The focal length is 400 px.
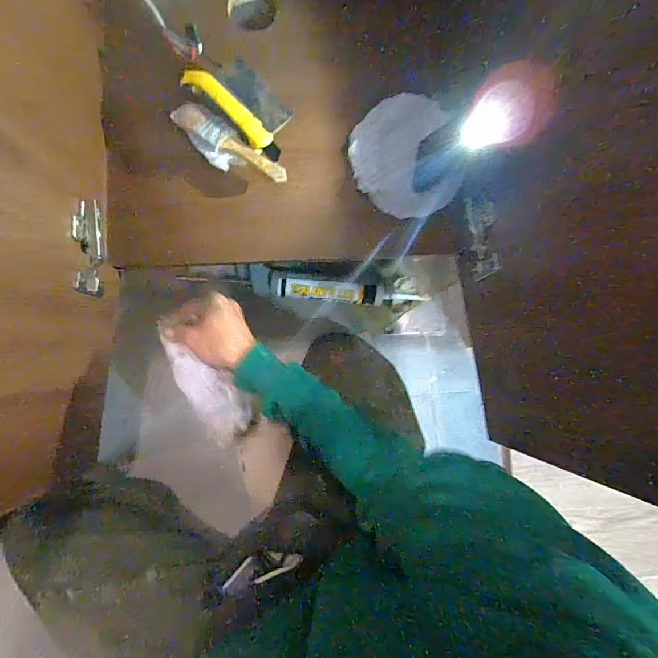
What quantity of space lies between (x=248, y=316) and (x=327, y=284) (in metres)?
0.165

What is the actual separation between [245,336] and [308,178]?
0.355 m

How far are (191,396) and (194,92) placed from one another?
1.303 ft

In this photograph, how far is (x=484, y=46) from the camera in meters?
0.496

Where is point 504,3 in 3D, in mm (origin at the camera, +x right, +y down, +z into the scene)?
(205, -380, 464)

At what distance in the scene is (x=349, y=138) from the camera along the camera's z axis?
63.7 cm

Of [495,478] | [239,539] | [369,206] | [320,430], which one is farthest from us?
[369,206]

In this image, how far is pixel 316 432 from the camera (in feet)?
1.569

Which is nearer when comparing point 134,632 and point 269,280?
point 134,632

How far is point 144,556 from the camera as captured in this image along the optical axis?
532 mm

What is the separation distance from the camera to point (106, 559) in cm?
51.8

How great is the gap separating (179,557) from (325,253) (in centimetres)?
53.2

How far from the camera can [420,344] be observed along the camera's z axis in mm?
831

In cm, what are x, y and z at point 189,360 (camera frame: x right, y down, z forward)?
(-17.1, 3.8, 48.9)

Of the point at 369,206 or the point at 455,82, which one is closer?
the point at 455,82

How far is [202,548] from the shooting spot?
567 millimetres

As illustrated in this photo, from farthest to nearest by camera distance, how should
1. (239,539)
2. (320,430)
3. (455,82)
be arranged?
(239,539)
(455,82)
(320,430)

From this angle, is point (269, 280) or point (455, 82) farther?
point (269, 280)

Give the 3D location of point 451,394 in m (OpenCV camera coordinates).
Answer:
(0.249, 0.131, 0.821)

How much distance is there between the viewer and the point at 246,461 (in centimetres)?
79.2

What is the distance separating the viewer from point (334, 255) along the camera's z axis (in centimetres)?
74.6

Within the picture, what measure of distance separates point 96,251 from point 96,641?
47.0 cm

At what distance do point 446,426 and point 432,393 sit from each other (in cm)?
7.1
